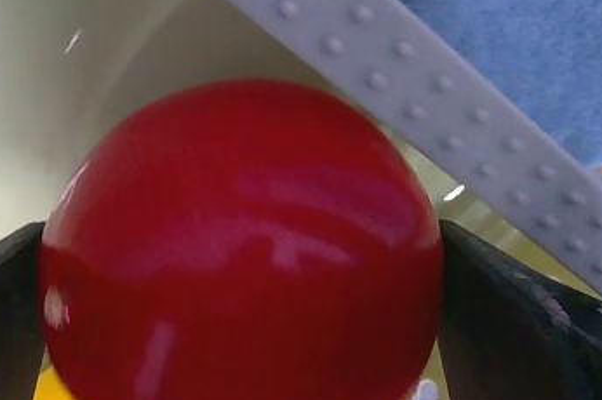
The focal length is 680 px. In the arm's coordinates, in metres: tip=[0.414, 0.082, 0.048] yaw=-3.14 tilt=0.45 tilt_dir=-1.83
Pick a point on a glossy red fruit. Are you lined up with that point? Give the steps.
Glossy red fruit: pixel (244, 251)
Spot straight below the gripper: (238, 232)
Gap right in the picture ≈ -0.004 m
Gap up in the picture ≈ 0.023 m (measured in the arm's xy plane; from this camera angle, the point appears below the landing spot)
Picture right, in the arm's axes = (cos(yaw), sin(yaw)) = (cos(-3.14), sin(-3.14)) = (-1.000, -0.002)
Picture up, in the arm's axes = (-sin(yaw), cos(yaw)) = (0.002, -1.000)
Move = gap right · picture right + gap up · picture up = -0.004 · (-1.000, -0.002) + 0.023 · (0.002, -1.000) = (0.004, -0.023) m
New position = tip + move = (0.414, 0.082) + (0.004, -0.023) = (0.418, 0.059) m
Length of the move = √(0.004² + (-0.023)²) = 0.023 m
Lined up (within 0.02 m)? 0.023 ≥ 0.02, so no
